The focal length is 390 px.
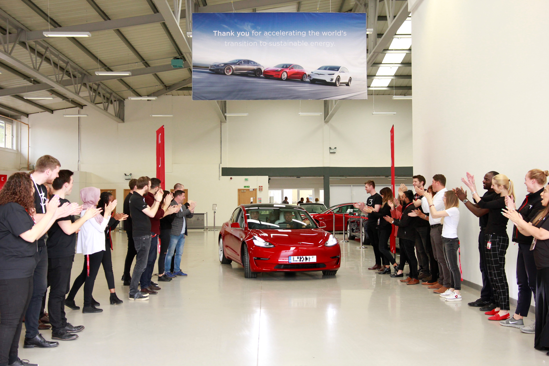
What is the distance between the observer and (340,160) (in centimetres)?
2109

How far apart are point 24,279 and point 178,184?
4.35m

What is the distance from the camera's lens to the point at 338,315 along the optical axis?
4434 millimetres

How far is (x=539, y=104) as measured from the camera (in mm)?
4367

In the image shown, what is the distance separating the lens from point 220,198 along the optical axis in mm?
20500

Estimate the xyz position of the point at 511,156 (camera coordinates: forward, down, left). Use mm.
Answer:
(4852, -329, -2931)

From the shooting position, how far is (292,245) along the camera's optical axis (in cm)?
625

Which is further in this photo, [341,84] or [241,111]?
[241,111]

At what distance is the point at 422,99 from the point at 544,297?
16.6ft

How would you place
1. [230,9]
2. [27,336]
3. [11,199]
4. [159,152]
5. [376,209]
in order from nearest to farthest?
1. [11,199]
2. [27,336]
3. [376,209]
4. [159,152]
5. [230,9]

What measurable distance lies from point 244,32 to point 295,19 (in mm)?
995

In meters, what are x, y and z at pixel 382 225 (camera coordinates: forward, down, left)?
(7.11, 0.77, -1.96)

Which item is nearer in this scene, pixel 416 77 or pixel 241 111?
pixel 416 77

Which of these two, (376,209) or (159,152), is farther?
(159,152)

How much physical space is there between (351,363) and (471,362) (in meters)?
0.95

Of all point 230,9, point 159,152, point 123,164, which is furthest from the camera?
point 123,164

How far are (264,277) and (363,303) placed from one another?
89.7 inches

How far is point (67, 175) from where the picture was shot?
3.97 m

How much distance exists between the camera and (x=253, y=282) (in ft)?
20.9

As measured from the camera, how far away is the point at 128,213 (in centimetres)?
651

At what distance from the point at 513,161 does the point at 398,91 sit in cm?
1738

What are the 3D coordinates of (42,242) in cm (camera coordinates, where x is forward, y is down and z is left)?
(344, 53, 204)

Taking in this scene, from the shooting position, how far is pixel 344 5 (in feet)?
47.0
